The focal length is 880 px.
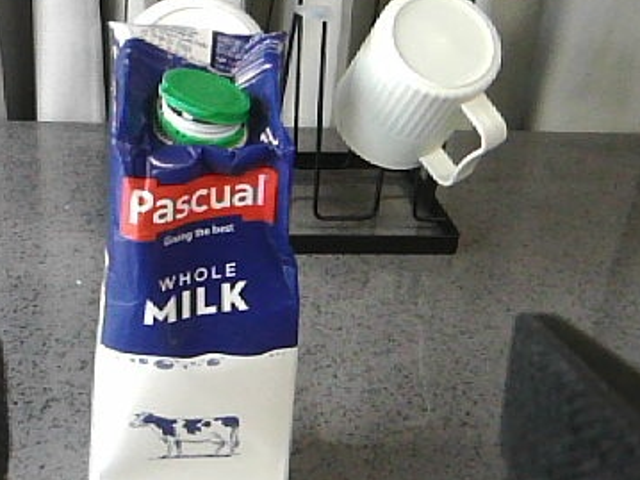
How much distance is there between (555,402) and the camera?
104 millimetres

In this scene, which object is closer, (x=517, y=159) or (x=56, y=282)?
(x=56, y=282)

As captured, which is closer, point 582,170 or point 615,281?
point 615,281

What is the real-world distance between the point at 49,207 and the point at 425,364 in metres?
0.28

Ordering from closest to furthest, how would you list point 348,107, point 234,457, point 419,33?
point 234,457, point 419,33, point 348,107

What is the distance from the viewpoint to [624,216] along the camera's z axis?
66.4 cm

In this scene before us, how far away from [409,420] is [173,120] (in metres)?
0.23

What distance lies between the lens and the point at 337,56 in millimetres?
728

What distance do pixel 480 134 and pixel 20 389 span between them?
0.28 m

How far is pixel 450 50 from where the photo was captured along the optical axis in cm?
50.1

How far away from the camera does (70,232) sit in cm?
56.0

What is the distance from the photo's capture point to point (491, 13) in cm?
76.9

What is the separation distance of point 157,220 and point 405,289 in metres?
0.30

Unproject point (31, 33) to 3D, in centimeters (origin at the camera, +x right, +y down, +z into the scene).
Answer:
(-24.1, -17.2, 71.3)

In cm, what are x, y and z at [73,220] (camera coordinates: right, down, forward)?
(-16.2, -1.3, 57.4)

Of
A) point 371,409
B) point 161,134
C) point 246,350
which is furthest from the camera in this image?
point 371,409

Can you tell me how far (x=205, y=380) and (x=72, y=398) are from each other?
6.08 inches

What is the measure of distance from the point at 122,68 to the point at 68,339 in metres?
0.22

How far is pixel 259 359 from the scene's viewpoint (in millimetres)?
306

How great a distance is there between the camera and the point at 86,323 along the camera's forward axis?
48.2 centimetres

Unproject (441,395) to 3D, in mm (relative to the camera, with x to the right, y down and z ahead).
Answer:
(62, 79, 464)

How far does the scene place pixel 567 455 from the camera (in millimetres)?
102
